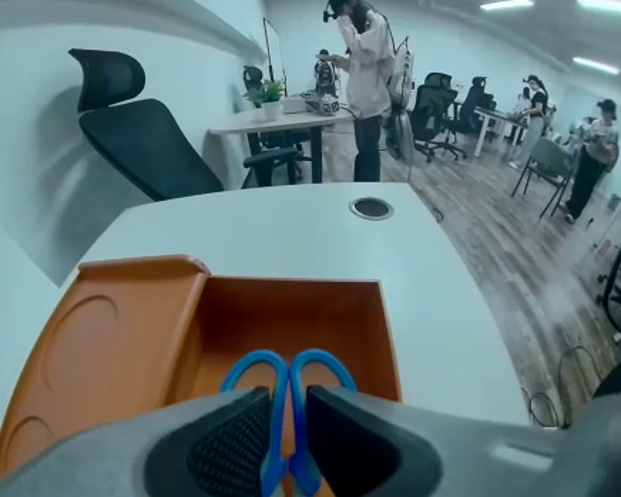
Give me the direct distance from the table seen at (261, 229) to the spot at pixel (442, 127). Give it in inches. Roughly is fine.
126
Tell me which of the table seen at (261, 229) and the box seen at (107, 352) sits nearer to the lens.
box
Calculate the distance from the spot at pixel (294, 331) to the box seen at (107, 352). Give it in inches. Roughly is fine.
5
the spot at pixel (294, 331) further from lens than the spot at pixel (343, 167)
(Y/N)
N.
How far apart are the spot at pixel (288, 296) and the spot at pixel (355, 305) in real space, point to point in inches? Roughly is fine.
2
